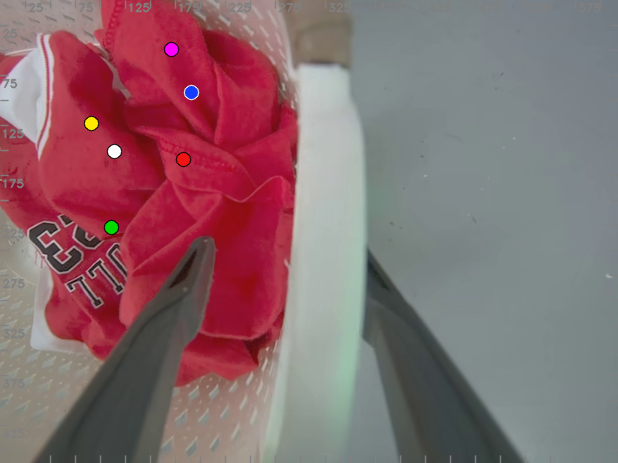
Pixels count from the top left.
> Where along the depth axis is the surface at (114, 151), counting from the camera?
Roughly 6.6 inches.
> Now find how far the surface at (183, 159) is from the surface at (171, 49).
Roughly 2.2 inches.
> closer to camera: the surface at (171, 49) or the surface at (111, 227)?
The surface at (171, 49).
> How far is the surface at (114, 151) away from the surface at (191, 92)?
Roughly 2.2 inches.
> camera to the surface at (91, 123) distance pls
Roughly 6.3 inches.
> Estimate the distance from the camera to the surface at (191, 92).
Roughly 6.3 inches.
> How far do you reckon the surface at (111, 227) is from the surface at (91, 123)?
Roughly 2.4 inches.
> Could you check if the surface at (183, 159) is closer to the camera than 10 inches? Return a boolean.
True
